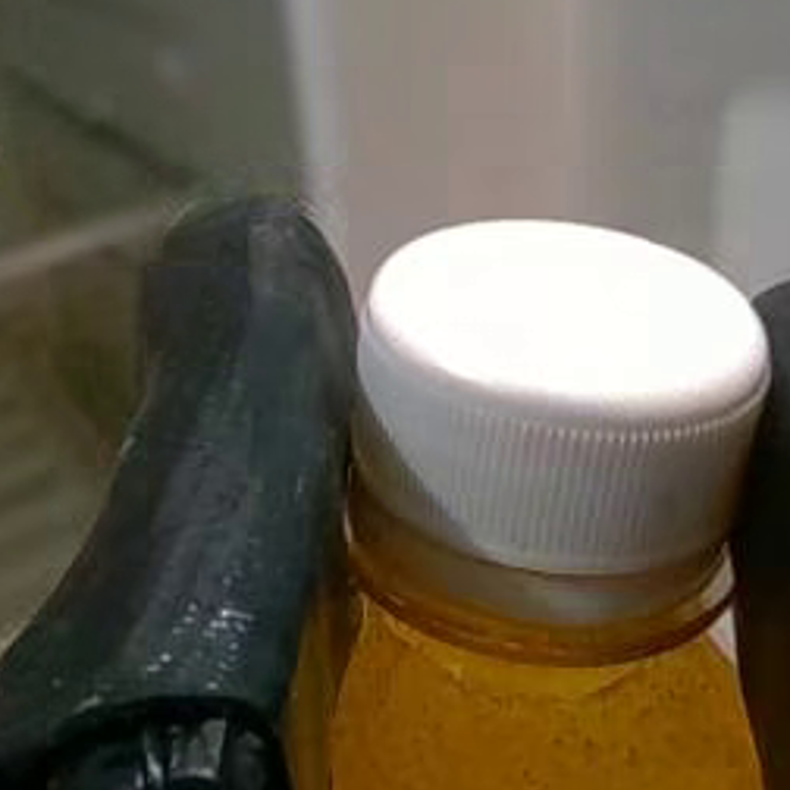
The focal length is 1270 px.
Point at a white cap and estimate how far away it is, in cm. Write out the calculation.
Position in the image: (562, 377)
Edge pixels: (359, 365), (741, 467)
Size in pixels = sqrt((741 - 359)^2 + (467 - 365)^2) = 395 px
True size: about 2.5 cm
Depth = focal length * true size / size in pixels = 1270 * 2.5 / 395 = 8.0 cm
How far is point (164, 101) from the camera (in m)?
0.470
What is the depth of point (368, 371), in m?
0.082
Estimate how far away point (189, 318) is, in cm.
8.3
